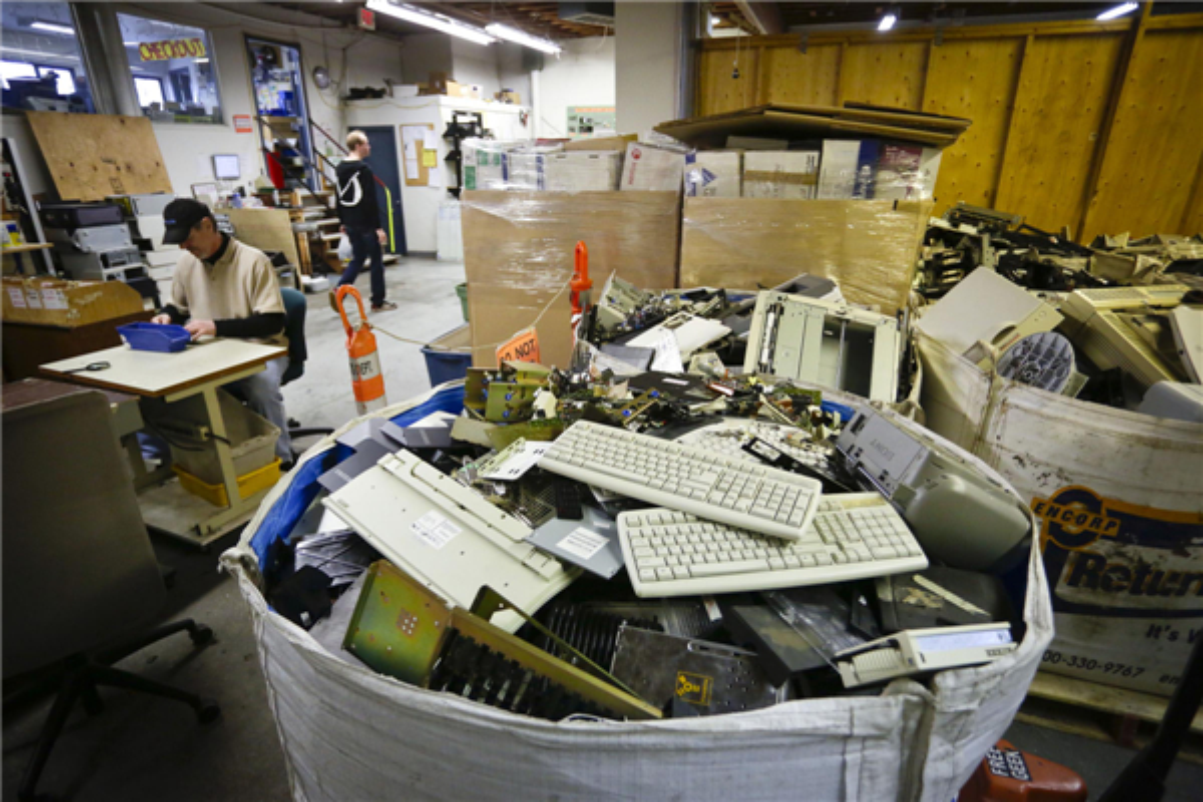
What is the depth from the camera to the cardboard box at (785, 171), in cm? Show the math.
Edge pixels: (742, 173), (818, 175)
Real size across the line of sight: about 28.1 cm
Size in the image = sqrt((818 - 742)^2 + (175 - 173)^2) = 76 px
Focal length: about 600 px
Distance = focal length * real size / size in the image = 600 * 28.1 / 76 = 221.8 cm
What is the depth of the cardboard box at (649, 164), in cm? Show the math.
Edge pixels: (622, 166), (685, 166)
Real size across the line of sight: about 25.4 cm
Size in the image = 685 - 622 = 63 px
Distance = focal length * real size / size in the image = 600 * 25.4 / 63 = 241.9 cm
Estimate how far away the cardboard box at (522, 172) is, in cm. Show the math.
Edge pixels: (524, 149), (524, 189)
Real size across the line of sight: about 17.4 cm
Size in the image = 189 - 149 = 40 px
Distance = focal length * real size / size in the image = 600 * 17.4 / 40 = 261.0 cm
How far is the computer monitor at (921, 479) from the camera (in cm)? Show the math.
Edge pixels: (837, 440), (1021, 557)
Real size across the line of sight: about 33.9 cm
Size in the image = sqrt((1021 - 837)^2 + (557 - 440)^2) = 218 px
Distance = focal length * real size / size in the image = 600 * 33.9 / 218 = 93.3 cm
